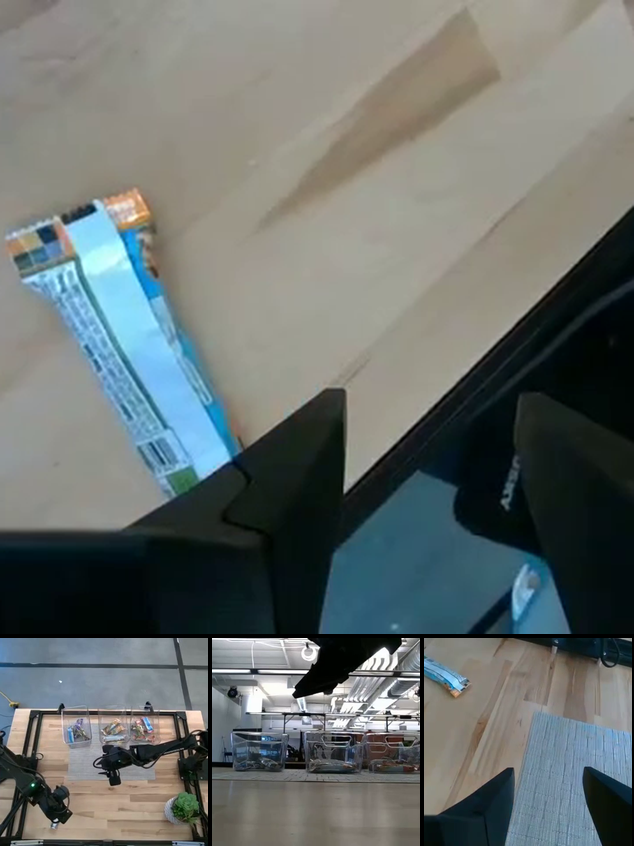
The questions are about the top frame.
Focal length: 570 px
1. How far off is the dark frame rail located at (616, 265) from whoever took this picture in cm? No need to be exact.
approx. 28 cm
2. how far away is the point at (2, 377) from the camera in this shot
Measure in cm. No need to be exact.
approx. 21 cm
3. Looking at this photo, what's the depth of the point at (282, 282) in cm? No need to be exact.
approx. 23 cm
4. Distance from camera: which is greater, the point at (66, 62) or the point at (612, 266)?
the point at (612, 266)
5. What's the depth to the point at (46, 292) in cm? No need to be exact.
approx. 19 cm
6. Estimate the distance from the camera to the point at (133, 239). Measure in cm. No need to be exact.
approx. 19 cm
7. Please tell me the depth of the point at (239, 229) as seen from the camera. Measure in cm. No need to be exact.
approx. 21 cm
